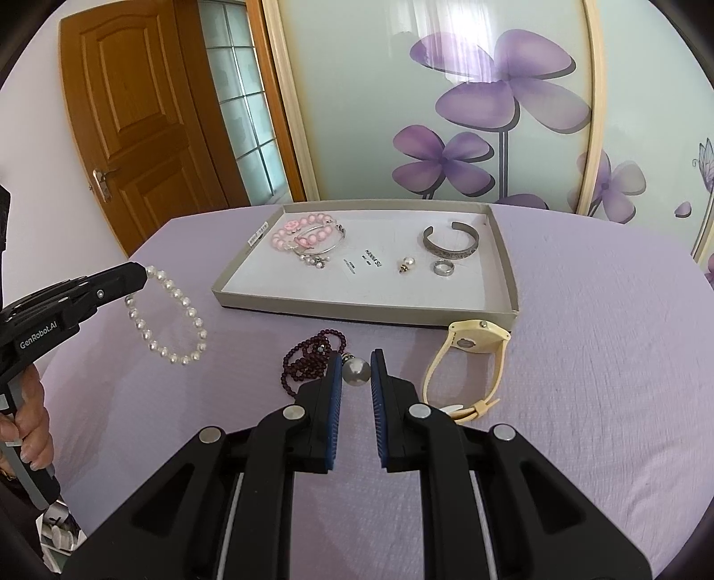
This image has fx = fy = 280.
- Say the depth of the point at (435, 396). I need it in centimetres.
- Around 18.1cm.
- Work out how far the point at (166, 181) is from the camera's viewpoint. I need it in centimetres.
- Around 115.5cm.
- Depth estimate for the point at (241, 356), please. I need it in centimetres.
- Around 23.2cm.
- Tell me the distance between the camera and the point at (396, 497). I need it in centimetres.
- Around 13.3cm.
- What is the depth value of the point at (544, 321) in centimetres?
- Around 20.9cm.
- Measure the point at (241, 356) to the point at (435, 396), straight line. I need it in centimetres.
- Around 17.1cm.
- If you stretched a string from the point at (251, 80) straight to the point at (544, 321), how long would it be in centimetres?
- Around 270.7cm.
